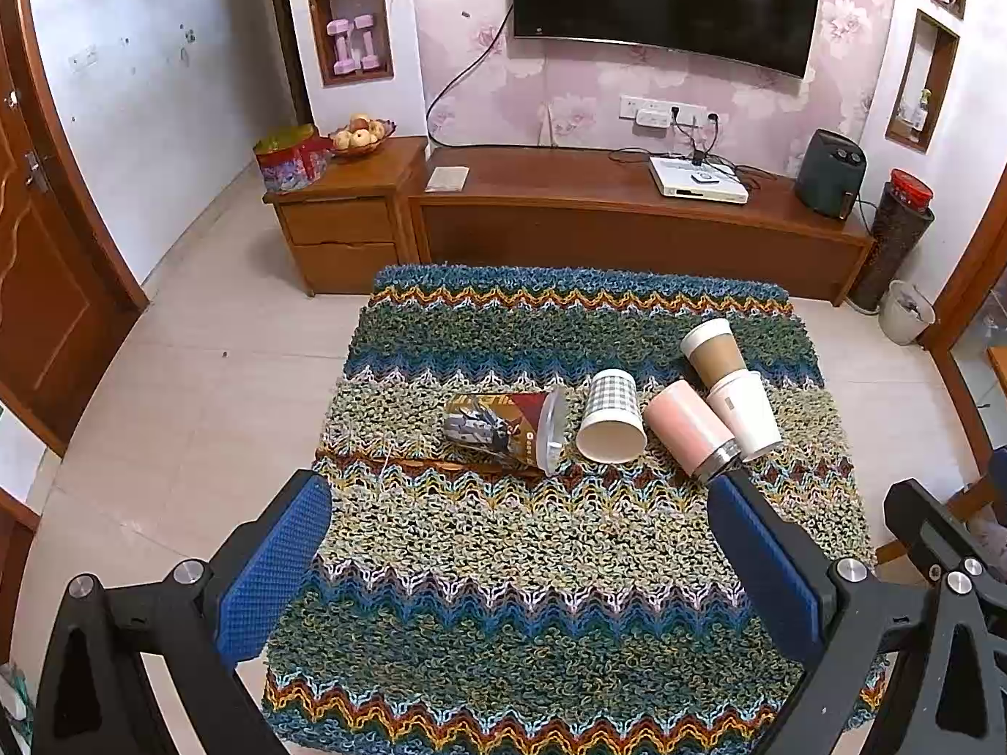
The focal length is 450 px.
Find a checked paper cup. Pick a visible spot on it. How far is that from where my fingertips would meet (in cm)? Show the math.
Where the fingertips would meet: at (514, 463), depth ≈ 13.1 cm
Checked paper cup: at (611, 416), depth ≈ 41.8 cm
Forward = object depth - fingertip depth = 41.8 - 13.1 = 28.7 cm
Right of the fingertips ≈ 9.2 cm
Down from the fingertips ≈ 3.2 cm
Total distance = sqrt(forward^2 + right^2 + down^2) = sqrt(28.7^2 + 9.2^2 + 3.2^2) = 30.3 cm
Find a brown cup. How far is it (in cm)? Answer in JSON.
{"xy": [713, 351], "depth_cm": 48.9}
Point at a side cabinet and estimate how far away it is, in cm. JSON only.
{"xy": [337, 216], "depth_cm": 131.2}
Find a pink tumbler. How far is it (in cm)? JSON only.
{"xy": [689, 430], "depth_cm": 42.6}
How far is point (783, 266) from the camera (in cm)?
144.0
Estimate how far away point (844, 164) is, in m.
1.182
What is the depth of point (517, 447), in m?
0.416
